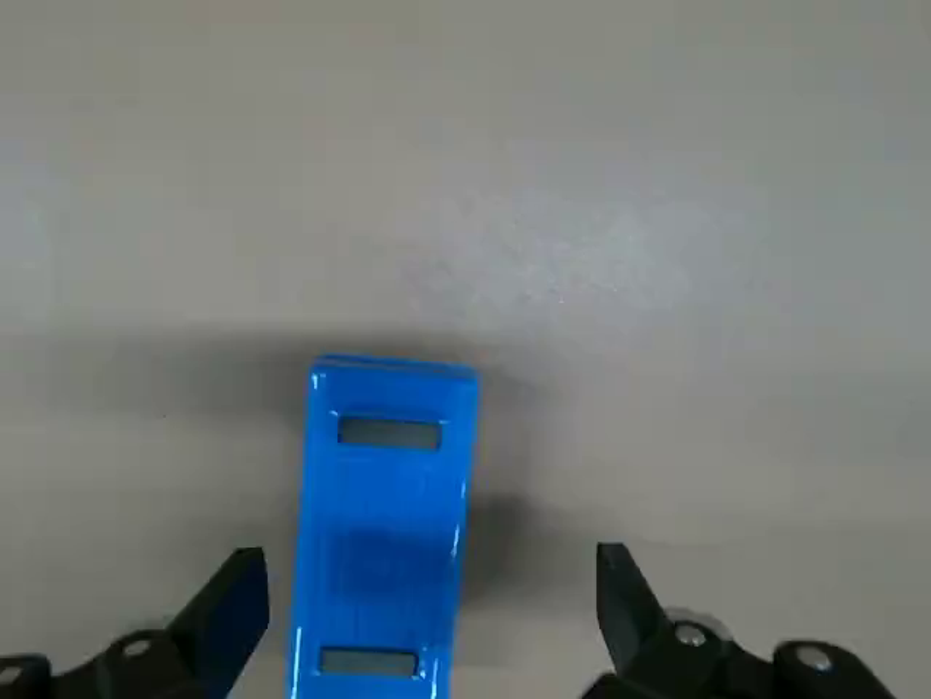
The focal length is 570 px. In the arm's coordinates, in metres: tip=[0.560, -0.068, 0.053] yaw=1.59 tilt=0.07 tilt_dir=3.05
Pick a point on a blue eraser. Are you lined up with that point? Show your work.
Blue eraser: at (393, 423)
Where the gripper would land: (439, 530)
Offset right in the picture ≈ -0.013 m
Offset up in the picture ≈ 0.033 m
Picture right, in the arm's axes = (cos(yaw), sin(yaw)) = (cos(1.59), sin(1.59)) = (-0.019, 1.000)
Picture up, in the arm's axes = (-sin(yaw), cos(yaw)) = (-1.000, -0.019)
Move = offset right × picture right + offset up × picture up = -0.013 × (-0.019, 1.000) + 0.033 × (-1.000, -0.019) = (-0.033, -0.014) m
Goal = tip + move = (0.560, -0.068) + (-0.033, -0.014) = (0.527, -0.082) m
Length of the move = √((-0.033)² + (-0.014)²) = 0.036 m
Lined up (within 0.02 m)? 0.036 ≥ 0.02, so no
